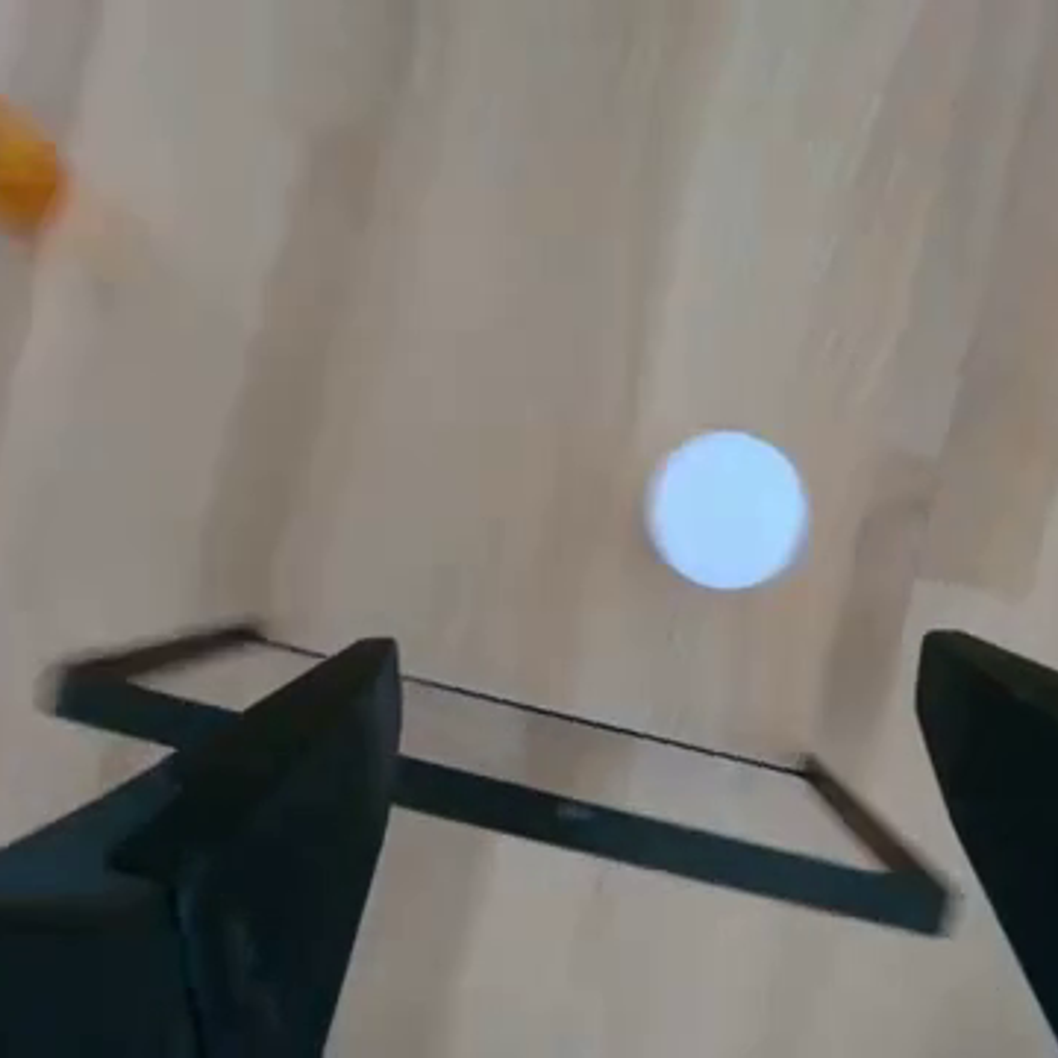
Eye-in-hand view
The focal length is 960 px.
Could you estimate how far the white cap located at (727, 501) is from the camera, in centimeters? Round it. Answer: Depth: 28cm.
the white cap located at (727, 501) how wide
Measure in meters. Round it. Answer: It measures about 0.05m.
